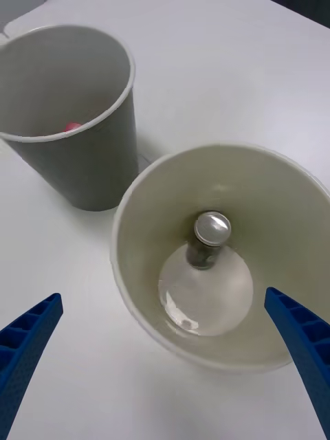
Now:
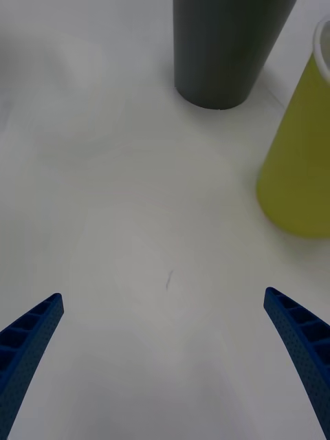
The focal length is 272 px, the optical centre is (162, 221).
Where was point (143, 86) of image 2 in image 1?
[30, 204]
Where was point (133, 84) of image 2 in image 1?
[19, 205]
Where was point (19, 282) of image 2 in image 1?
out of view
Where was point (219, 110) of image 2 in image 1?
[110, 210]
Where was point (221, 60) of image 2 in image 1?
[81, 187]
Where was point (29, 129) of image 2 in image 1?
out of view
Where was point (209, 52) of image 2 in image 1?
[66, 185]
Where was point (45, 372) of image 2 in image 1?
out of view
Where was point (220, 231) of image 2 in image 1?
[128, 357]
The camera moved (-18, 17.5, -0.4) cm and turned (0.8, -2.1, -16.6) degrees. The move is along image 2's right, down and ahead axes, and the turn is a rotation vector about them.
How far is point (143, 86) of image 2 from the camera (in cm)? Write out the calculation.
Match in image 1: (30, 204)
Lens distortion: small
Corrected for the turn = (30, 204) rotated by (-0.8, 2.1, 16.6) degrees = (52, 173)
Shift in x = 52 − 143 = -91 px
Pixels from centre = 52 − 162 = -110 px
Depth = (focal length × move right − pixels from centre × move ahead) / shift = (272 × (-18) − (-110) × (-0.4)) / (-91) = (-4896 − 44) / (-91) = -4940 / (-91) = 54.3 cm
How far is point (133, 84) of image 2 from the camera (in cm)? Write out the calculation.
Match in image 1: (19, 205)
Lens distortion: small
Corrected for the turn = (19, 205) rotated by (-0.8, 2.1, 16.6) degrees = (41, 171)
Shift in x = 41 − 133 = -92 px
Pixels from centre = 41 − 162 = -121 px
Depth = (focal length × move right − pixels from centre × move ahead) / shift = (272 × (-18) − (-121) × (-0.4)) / (-92) = (-4896 − 48.4) / (-92) = -4944.4 / (-92) = 53.7 cm
